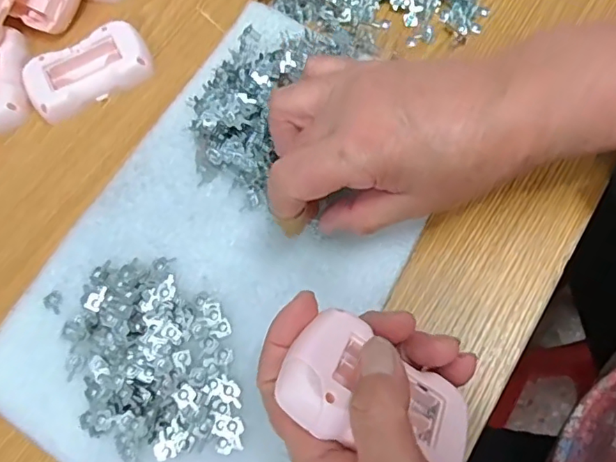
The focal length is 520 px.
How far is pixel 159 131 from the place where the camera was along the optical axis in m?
0.34

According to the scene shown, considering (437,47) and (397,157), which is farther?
(437,47)

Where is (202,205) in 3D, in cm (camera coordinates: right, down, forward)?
(-6.5, -1.6, 32.2)

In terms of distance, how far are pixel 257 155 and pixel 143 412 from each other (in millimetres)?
155

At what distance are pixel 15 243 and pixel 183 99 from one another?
142 mm

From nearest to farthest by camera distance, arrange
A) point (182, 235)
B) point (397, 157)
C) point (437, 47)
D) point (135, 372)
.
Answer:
point (397, 157) → point (135, 372) → point (182, 235) → point (437, 47)

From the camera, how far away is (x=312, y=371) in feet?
0.70

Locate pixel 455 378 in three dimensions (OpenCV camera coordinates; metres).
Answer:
(0.069, 0.069, 0.245)

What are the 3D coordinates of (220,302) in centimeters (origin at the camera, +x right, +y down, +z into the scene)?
(-5.0, 4.0, 29.8)

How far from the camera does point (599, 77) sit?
224 mm

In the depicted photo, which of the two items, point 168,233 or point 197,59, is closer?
point 168,233

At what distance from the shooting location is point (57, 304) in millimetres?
309

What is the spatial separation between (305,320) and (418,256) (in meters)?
0.10

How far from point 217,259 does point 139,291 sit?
1.86 inches

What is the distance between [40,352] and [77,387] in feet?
0.10

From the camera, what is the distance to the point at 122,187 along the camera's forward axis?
0.33m

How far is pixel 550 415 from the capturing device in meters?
0.96

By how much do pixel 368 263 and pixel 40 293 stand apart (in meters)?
0.20

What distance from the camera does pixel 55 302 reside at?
310 mm

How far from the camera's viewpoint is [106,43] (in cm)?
37.2

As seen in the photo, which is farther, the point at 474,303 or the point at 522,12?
the point at 522,12

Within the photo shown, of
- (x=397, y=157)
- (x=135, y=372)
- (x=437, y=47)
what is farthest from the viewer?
(x=437, y=47)

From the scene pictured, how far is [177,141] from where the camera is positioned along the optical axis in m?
0.34
